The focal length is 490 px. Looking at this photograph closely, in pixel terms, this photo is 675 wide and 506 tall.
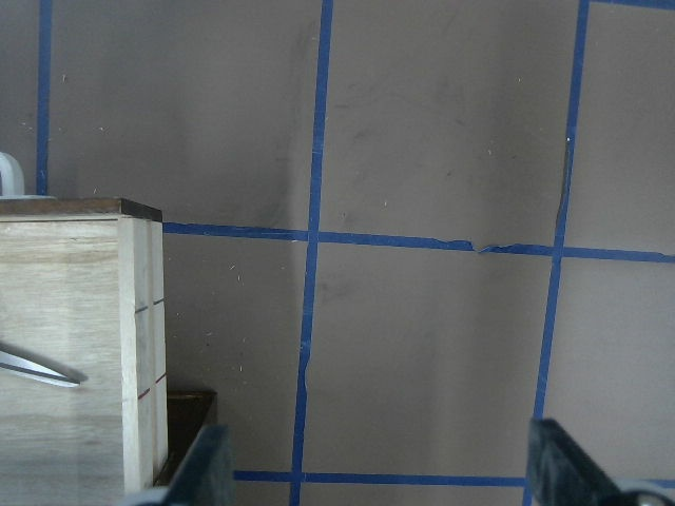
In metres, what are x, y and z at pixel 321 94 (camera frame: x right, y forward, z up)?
(-0.016, 0.443, 0.145)

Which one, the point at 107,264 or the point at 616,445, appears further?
the point at 616,445

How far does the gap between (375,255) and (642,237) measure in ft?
0.869

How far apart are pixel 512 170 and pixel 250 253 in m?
0.258

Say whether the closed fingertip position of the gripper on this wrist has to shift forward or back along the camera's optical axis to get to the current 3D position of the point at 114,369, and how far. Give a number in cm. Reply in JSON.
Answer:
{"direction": "forward", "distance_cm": 18.0}

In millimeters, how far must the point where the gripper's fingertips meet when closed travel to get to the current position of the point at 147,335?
210

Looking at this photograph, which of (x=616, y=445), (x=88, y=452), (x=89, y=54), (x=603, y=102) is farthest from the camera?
(x=616, y=445)

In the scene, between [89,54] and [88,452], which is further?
[89,54]

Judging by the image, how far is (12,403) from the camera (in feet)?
1.095

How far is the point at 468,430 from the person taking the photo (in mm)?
491

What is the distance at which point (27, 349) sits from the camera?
0.335m

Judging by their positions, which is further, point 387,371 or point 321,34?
point 387,371

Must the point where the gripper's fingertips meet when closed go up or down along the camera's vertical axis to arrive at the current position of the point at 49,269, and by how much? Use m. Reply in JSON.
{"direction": "up", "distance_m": 0.048}

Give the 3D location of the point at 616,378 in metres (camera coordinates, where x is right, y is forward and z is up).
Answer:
(0.282, 0.496, -0.126)

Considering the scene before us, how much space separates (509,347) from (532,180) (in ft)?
0.537

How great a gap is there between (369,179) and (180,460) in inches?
11.03

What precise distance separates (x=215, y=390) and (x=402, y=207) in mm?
249

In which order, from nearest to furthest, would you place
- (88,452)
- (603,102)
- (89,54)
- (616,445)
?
(88,452)
(89,54)
(603,102)
(616,445)

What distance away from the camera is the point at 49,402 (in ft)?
1.102

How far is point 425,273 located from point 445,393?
123 millimetres

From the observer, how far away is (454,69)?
1.470ft

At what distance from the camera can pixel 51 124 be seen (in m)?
0.430

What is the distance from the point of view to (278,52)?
43.6 centimetres

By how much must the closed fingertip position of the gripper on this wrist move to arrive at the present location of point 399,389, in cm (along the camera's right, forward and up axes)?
(4.7, 32.0, -7.4)

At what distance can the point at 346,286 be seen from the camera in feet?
1.527

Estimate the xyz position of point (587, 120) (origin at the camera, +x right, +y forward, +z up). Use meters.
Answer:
(0.236, 0.462, 0.127)

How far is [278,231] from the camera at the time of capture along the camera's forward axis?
0.455 metres
